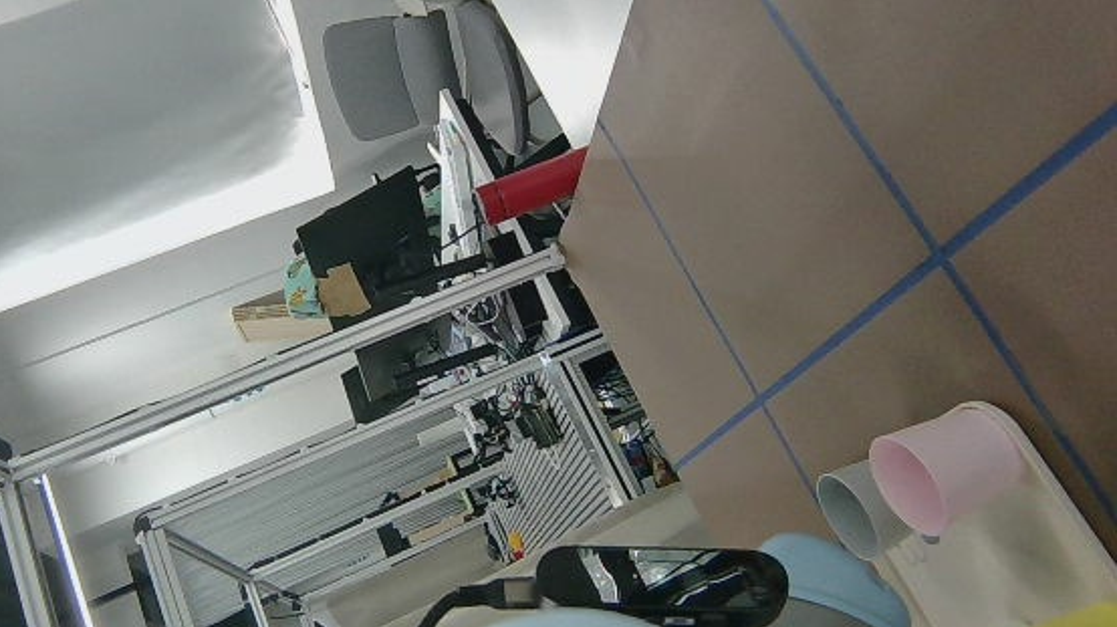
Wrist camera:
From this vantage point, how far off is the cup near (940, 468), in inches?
25.0 inches.
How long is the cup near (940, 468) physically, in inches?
3.8 inches.
